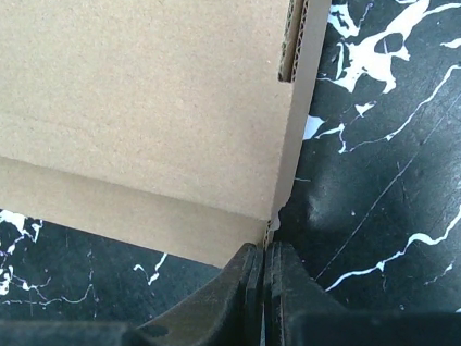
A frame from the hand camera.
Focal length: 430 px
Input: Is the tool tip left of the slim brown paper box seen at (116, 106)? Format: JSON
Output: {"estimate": false}
